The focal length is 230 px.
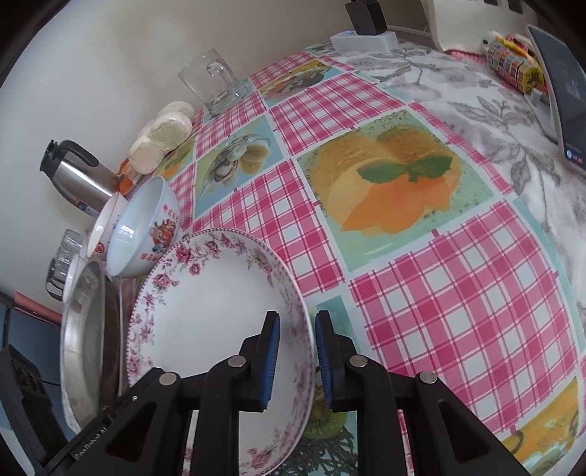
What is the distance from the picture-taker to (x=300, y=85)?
271mm

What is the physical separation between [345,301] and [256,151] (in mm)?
183

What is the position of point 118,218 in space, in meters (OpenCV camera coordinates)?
(-0.244, -0.034, 0.252)

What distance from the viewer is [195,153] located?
0.310 m

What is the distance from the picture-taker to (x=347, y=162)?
0.168 m

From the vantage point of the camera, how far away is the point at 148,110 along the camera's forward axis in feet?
1.404

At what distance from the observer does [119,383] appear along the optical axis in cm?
14.1

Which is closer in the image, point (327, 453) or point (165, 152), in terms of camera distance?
point (327, 453)

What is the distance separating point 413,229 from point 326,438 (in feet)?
0.431

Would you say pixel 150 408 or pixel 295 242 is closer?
pixel 150 408

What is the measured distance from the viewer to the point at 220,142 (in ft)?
0.939

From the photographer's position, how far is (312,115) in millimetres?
221

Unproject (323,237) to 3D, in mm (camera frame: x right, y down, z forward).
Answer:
(20, -1, 148)

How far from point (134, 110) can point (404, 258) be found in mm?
648

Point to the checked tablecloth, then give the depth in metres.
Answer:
(423, 293), 0.105 metres

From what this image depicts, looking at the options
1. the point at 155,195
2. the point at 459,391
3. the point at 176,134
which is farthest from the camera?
the point at 176,134

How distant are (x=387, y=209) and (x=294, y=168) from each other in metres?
0.090

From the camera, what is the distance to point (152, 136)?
34.1 cm
